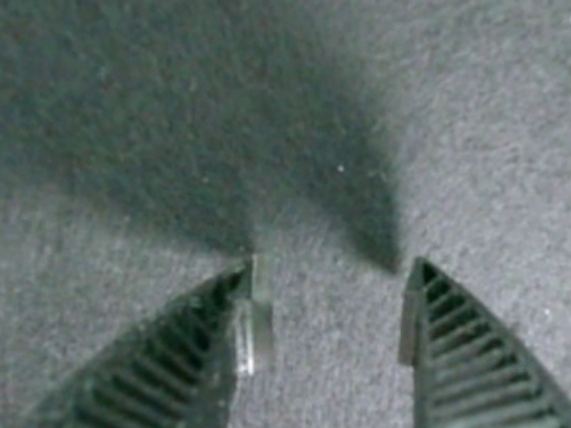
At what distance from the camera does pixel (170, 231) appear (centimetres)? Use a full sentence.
From where the picture was taken, pixel (170, 231) is about 13.1 centimetres away.
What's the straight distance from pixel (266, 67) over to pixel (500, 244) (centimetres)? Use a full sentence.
From pixel (266, 67) to pixel (500, 244) it is 5.2 centimetres.
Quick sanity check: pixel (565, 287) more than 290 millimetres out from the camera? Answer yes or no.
No.
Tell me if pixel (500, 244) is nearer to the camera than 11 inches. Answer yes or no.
Yes.
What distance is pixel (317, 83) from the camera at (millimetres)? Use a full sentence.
Seen from the camera, pixel (317, 83) lies at a depth of 123 millimetres.
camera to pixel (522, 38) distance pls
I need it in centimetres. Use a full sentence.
The range from the camera to pixel (522, 38) is 11.9 centimetres.
